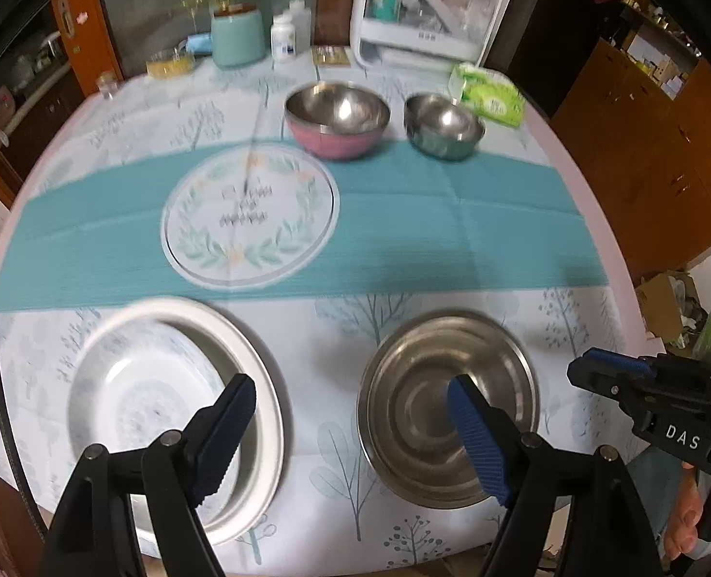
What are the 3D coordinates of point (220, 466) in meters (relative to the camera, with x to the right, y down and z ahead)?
(-0.042, 0.055, 0.073)

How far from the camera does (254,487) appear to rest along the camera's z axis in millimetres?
177

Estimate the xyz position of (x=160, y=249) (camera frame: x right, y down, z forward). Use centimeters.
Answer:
(-20.6, -4.4, 26.6)

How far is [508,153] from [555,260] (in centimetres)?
19.9

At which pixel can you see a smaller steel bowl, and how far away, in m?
(441, 125), 0.353 m

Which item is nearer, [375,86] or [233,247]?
[233,247]

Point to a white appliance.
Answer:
(418, 17)

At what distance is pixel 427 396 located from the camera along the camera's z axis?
239 millimetres

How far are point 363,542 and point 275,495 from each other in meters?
0.086

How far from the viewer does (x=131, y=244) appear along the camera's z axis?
0.264 meters

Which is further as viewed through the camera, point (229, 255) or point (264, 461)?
point (229, 255)

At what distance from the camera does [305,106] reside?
1.000ft

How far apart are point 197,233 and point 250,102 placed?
0.261 m

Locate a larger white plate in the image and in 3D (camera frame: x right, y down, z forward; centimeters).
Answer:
[253,360], at (-8.0, 5.6, 21.8)

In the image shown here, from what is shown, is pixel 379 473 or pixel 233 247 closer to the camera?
pixel 379 473

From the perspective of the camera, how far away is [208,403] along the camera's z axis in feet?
0.660

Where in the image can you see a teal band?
(447, 225)

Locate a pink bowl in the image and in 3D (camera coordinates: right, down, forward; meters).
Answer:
(338, 118), at (-0.020, -0.213, 0.328)

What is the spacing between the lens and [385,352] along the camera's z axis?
20.5cm

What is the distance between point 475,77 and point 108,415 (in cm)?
68.1

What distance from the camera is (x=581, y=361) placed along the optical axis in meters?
0.144

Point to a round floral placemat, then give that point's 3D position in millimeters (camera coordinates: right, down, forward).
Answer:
[250, 220], at (-109, -72, 291)

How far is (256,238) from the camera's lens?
11.14 inches
